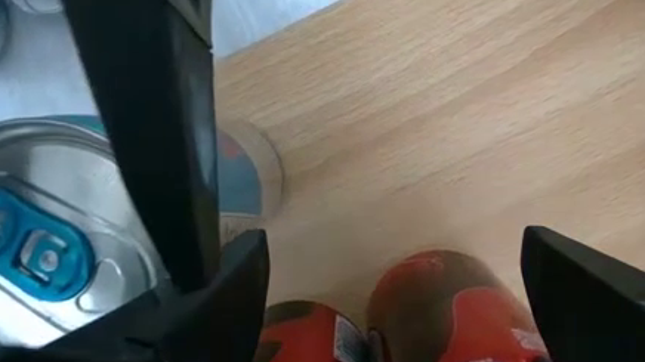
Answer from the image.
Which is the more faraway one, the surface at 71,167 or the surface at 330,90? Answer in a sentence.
That would be the surface at 330,90.
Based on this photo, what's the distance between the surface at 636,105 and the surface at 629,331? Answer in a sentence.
It's about 177 mm.
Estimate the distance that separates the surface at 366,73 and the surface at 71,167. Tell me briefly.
Around 136 mm.
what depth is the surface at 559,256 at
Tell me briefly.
Somewhere near 88 mm.
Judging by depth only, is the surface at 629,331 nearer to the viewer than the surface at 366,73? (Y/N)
Y
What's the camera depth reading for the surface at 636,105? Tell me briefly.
Looks like 208 mm.
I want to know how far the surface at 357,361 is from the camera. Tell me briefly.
Maybe 180 mm.
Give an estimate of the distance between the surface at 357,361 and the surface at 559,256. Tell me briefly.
Close to 111 mm.
